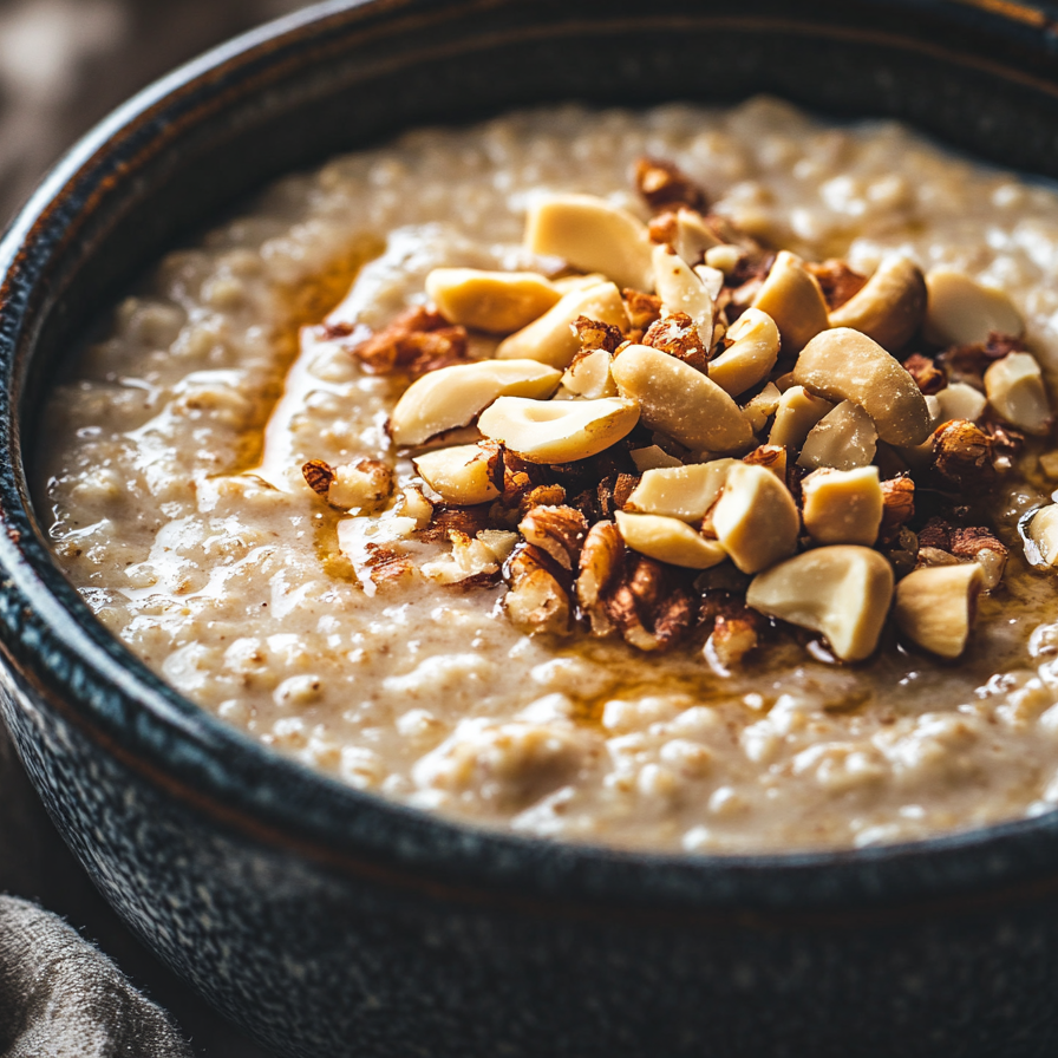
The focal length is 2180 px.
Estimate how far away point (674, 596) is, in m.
0.20
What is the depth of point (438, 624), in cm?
20.3
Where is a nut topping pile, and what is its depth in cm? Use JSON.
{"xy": [723, 438], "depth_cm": 20.9}
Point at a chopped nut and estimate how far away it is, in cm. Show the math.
Position in the image: (464, 396)
Opposite edges: (390, 420), (550, 366)
Apparent span = √((550 − 390)² + (420 − 366)²) = 169 px
True span ≈ 1.7 cm
Depth = focal length × true span ÷ apparent span = 2180 × 1.7 ÷ 169 = 21.9 cm
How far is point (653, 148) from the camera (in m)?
0.26
